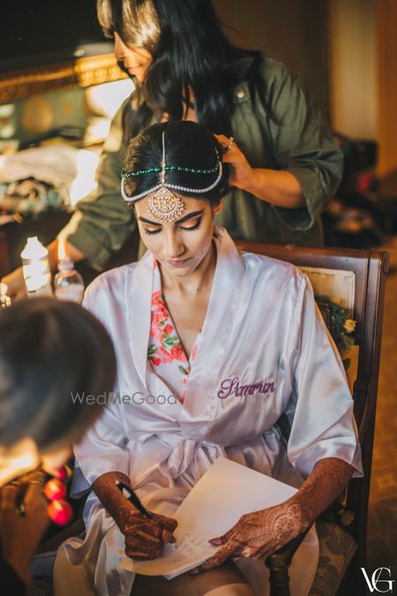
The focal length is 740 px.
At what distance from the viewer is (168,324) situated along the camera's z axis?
5.72 feet

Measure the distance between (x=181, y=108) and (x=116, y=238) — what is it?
0.45 meters

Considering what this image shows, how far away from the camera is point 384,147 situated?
590cm

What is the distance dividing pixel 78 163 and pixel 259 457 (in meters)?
1.62

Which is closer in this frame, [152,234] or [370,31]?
[152,234]

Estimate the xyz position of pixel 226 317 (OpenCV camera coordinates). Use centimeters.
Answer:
(6, 5, 171)

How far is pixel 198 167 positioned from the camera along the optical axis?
1572 millimetres

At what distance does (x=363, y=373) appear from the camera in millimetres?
1878

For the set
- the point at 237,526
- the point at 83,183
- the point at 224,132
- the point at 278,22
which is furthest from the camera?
the point at 278,22

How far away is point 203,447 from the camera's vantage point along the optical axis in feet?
5.60

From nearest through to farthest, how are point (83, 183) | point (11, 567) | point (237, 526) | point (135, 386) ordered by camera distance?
point (11, 567) < point (237, 526) < point (135, 386) < point (83, 183)

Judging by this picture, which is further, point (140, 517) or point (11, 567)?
point (140, 517)

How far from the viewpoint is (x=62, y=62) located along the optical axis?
2617 millimetres

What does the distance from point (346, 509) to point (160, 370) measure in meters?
0.55

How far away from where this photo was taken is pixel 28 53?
2281 millimetres

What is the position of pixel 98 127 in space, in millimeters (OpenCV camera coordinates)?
(-394, -670, 2898)

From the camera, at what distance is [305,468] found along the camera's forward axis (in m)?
1.64

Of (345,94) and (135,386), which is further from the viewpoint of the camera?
(345,94)

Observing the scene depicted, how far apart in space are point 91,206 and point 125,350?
64 centimetres

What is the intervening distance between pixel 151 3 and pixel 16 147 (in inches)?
45.6

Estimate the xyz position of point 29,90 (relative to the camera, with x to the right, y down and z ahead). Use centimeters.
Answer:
(-62, -76, 270)

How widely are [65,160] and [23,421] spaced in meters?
2.12

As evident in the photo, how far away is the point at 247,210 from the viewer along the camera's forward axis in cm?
211
